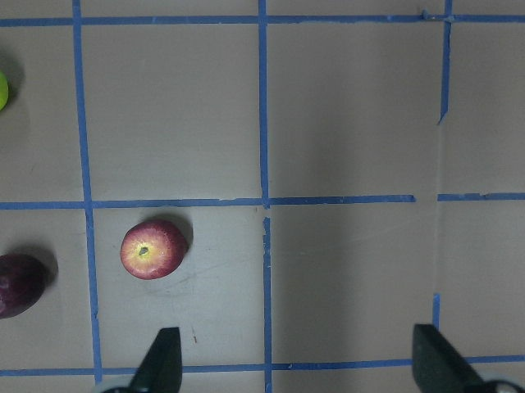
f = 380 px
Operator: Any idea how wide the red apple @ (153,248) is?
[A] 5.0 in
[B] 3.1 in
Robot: B
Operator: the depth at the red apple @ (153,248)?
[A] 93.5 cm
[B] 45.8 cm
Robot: B
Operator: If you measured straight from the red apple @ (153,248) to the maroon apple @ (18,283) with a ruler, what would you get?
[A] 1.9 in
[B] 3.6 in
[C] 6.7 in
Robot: C
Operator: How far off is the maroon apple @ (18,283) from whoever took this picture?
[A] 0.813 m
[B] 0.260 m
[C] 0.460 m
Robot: C
